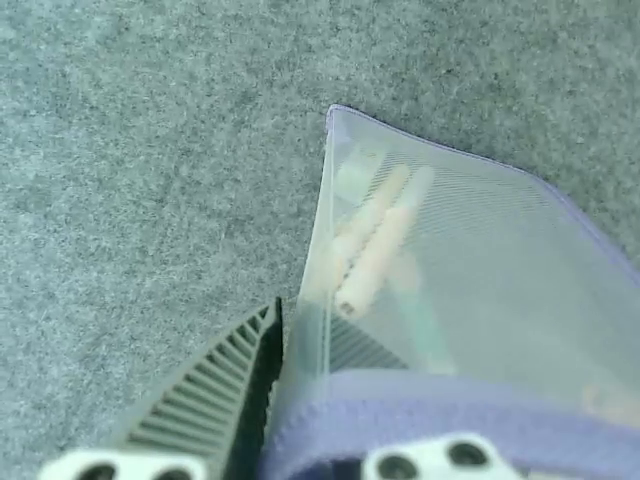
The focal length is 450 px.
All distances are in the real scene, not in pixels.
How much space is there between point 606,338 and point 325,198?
0.184m

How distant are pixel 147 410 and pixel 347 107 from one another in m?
0.202

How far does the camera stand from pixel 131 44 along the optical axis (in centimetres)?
23.2

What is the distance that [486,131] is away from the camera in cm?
26.6

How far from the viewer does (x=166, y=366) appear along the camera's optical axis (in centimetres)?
25.2

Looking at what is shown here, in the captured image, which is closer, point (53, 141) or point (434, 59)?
point (53, 141)

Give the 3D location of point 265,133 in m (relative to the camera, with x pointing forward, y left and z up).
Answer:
(0.247, 0.029, 0.058)

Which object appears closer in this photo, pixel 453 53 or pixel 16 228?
pixel 16 228

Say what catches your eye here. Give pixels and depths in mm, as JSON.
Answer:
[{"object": "pouch", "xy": [470, 260], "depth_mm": 247}]

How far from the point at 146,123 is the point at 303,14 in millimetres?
101

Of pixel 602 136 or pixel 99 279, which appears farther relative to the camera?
pixel 602 136

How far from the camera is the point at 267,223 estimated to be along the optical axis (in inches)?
9.94

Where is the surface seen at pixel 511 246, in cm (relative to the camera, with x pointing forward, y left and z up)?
(25.2, -10.7, -0.3)

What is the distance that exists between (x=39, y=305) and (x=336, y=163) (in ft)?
0.570

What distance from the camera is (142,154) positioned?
23.9cm

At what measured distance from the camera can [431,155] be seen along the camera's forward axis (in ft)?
0.811

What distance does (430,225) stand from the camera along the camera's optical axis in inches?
9.61

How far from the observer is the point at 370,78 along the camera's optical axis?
0.253 metres
